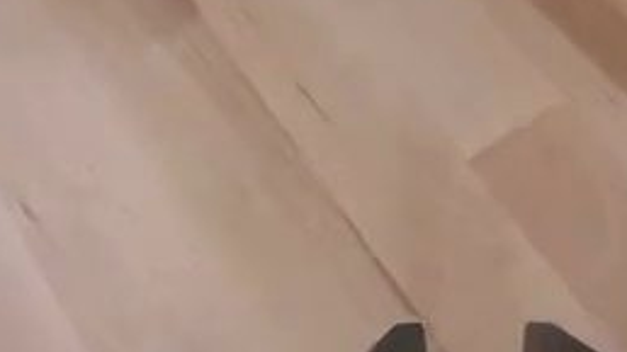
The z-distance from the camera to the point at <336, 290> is 25.7 centimetres.
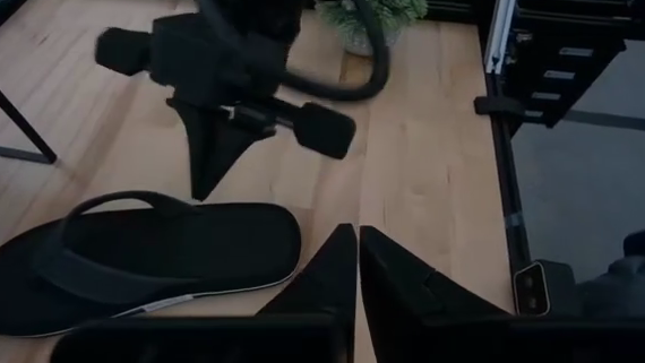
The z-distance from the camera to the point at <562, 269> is 29.9 centimetres.
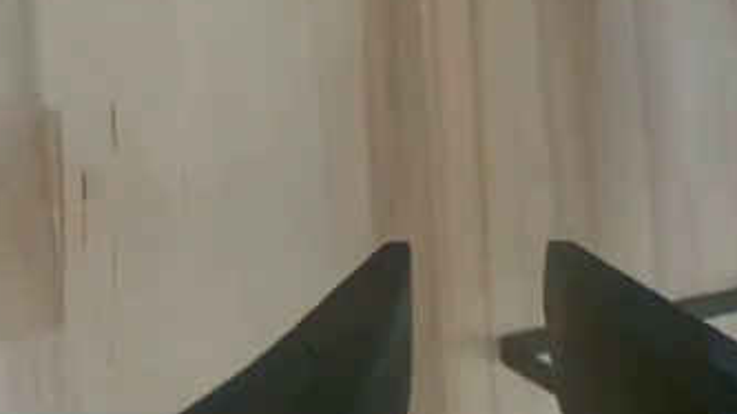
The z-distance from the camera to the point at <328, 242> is 27.6 centimetres.
